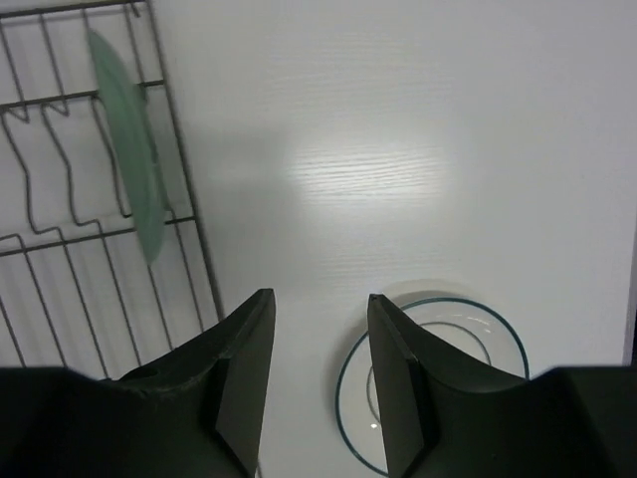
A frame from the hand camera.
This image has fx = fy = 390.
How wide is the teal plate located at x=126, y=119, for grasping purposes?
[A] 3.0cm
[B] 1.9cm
A
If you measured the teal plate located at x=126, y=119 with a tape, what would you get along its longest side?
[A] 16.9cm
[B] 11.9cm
A
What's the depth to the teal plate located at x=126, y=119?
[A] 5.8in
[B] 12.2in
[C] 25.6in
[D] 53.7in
B
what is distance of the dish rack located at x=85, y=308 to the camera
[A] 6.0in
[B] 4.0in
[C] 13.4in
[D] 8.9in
C
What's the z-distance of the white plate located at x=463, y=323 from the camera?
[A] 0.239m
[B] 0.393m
B
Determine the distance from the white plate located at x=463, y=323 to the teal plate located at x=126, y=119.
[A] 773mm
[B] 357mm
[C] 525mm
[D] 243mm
B
